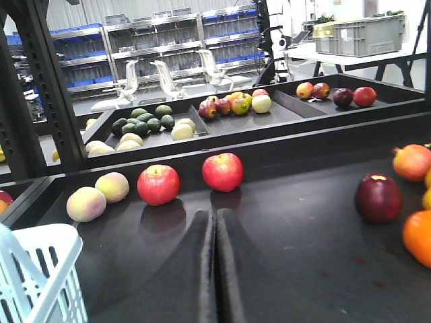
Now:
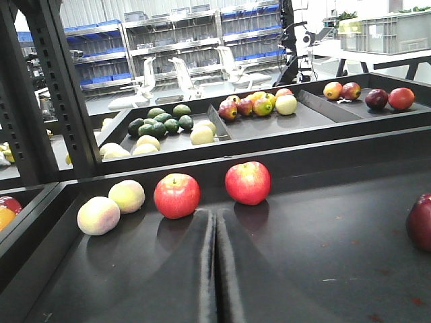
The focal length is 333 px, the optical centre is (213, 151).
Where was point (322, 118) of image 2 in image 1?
[293, 115]
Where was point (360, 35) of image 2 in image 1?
[333, 38]
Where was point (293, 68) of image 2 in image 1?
[270, 70]
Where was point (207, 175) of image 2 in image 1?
[186, 166]
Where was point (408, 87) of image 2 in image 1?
[370, 86]
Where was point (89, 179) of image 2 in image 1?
[76, 172]
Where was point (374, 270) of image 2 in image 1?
[326, 238]
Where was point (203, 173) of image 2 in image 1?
[183, 165]
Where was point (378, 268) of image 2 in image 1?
[329, 237]
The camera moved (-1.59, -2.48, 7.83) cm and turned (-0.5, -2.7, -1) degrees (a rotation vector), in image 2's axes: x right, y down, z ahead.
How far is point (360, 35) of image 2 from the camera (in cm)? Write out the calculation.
In image 1: (333, 38)
Lens distortion: small
With the camera's turn undone = (333, 38) rotated by (0.5, 2.7, 1) degrees = (353, 35)
Disparity in x = 353 - 360 = -7 px, too small to triangulate
Estimated depth: about 229.4 cm
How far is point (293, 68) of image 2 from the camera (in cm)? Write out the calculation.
In image 1: (270, 70)
Lens distortion: small
With the camera's turn undone = (270, 70) rotated by (0.5, 2.7, 1) degrees = (288, 67)
Disparity in x = 288 - 293 = -5 px, too small to triangulate
Estimated depth: about 240.1 cm
